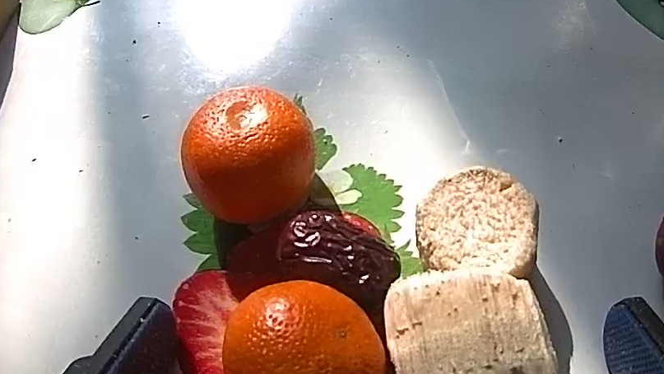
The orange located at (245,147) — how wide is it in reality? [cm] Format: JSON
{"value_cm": 3.2}
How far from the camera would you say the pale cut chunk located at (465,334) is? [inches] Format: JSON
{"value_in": 3.3}
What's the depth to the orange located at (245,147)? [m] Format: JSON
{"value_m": 0.109}
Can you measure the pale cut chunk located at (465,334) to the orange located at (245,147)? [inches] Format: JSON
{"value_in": 2.4}
